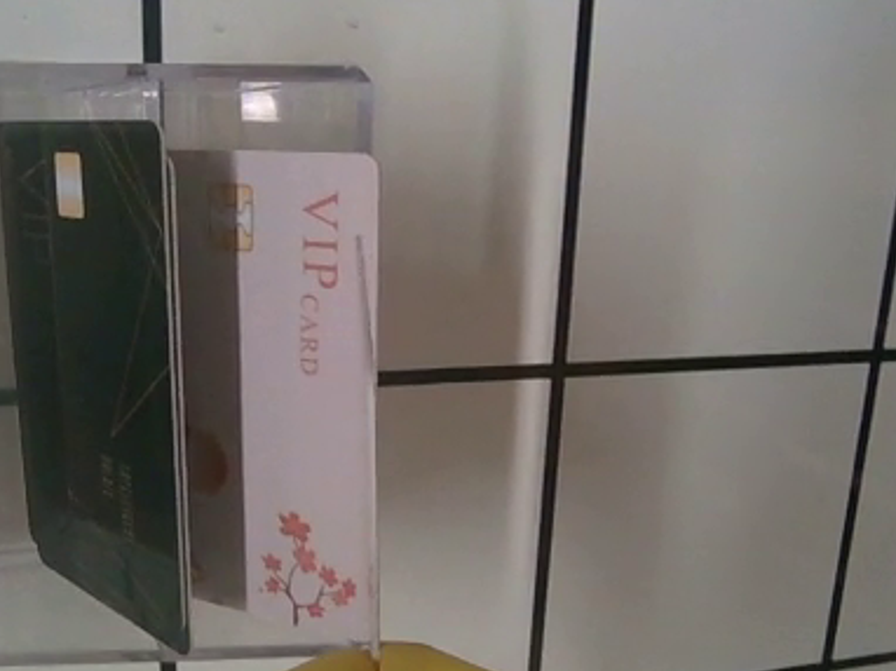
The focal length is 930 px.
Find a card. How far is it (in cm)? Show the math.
Pixel: (87, 186)
Endpoints: (83, 122), (115, 609)
Span in pixels = √((115 - 83)² + (609 - 122)²) = 488 px
Real span ≈ 8.6 cm
Distance from the camera = focal length · real span / span in pixels = 930 · 8.6 / 488 = 16.4 cm
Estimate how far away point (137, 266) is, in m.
0.152
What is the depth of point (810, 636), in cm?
28.3
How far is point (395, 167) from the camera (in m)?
0.215
